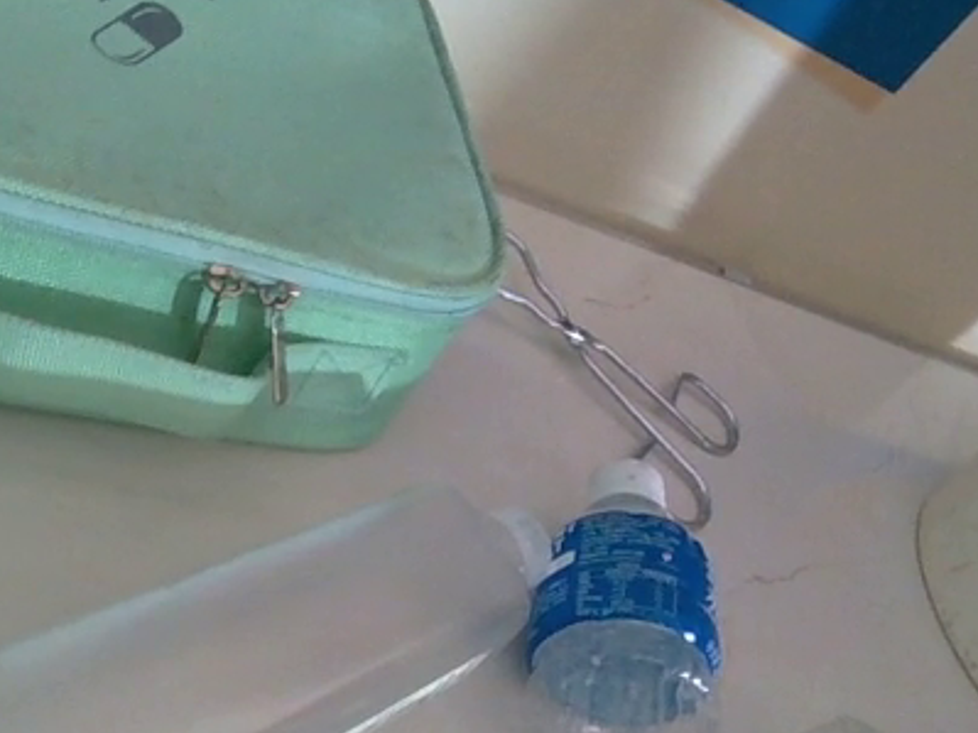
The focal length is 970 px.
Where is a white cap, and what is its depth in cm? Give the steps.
Position in the image: (628, 476)
Endpoints: (589, 482), (665, 482)
Size in pixels = 665 − 589 = 76 px
Real size ≈ 2.9 cm
Distance = focal length × real size ÷ size in pixels = 970 × 2.9 ÷ 76 = 37.0 cm
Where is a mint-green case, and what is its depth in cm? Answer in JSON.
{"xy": [126, 158], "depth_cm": 26.8}
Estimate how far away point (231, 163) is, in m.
0.289
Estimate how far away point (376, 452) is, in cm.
37.3
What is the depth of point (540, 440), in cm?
42.4
